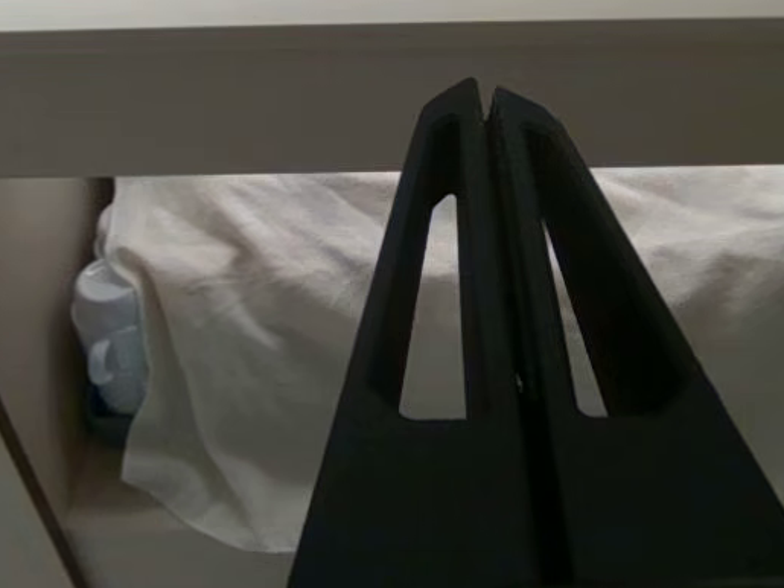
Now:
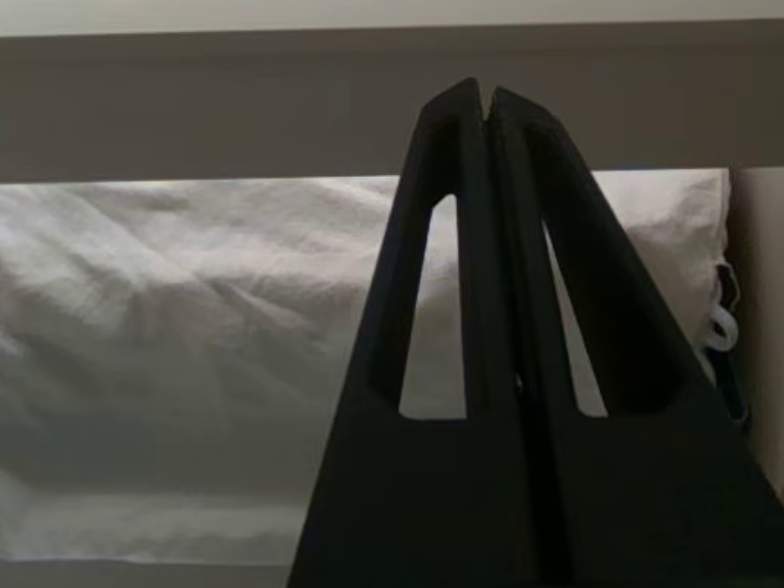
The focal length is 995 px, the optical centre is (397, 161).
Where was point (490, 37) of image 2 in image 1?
out of view
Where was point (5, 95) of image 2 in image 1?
[406, 81]
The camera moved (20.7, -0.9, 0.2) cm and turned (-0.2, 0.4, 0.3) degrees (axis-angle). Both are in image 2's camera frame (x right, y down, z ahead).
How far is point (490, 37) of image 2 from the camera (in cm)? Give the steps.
In image 1: out of view, so can't triangulate
Estimated depth ≈ 49.7 cm
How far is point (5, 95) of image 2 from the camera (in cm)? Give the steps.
In image 1: (406, 81)
Lens distortion: small
Corrected for the turn = (406, 81) rotated by (0.2, -0.4, -0.3) degrees = (399, 77)
Parallax in x = 399 - 5 = 394 px
Pixels from centre = 399 - 397 = 2 px
Depth = (focal length · move right - pixels from centre · move ahead) / parallax = (995 · 20.7 - 2 · 0.2) / 394 = (20596.5 - 0.4) / 394 = 20596.1 / 394 = 52.3 cm
